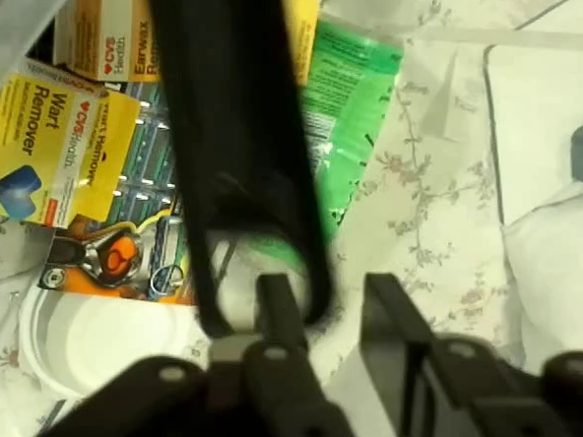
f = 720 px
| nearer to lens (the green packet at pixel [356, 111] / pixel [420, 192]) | the green packet at pixel [356, 111] |
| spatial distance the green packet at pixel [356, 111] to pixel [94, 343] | 0.238 metres |
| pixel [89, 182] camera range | 0.405 metres |
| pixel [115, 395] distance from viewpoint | 0.110 metres |
